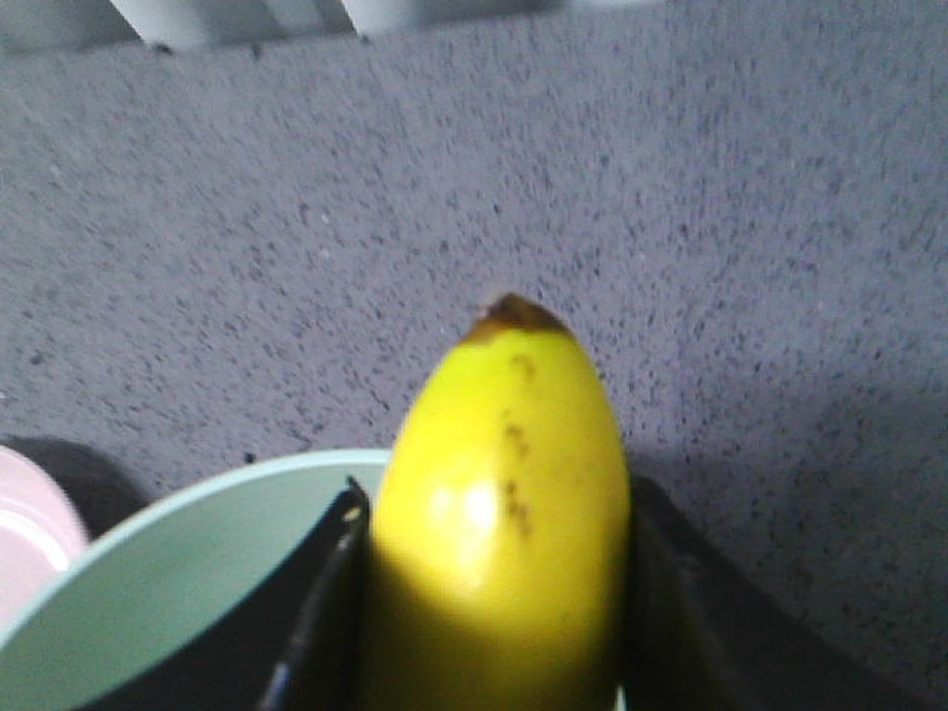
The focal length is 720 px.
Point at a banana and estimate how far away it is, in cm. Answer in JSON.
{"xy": [498, 533], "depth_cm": 8.8}
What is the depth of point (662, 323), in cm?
25.9
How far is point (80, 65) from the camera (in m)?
0.420
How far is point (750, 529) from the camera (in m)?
0.221
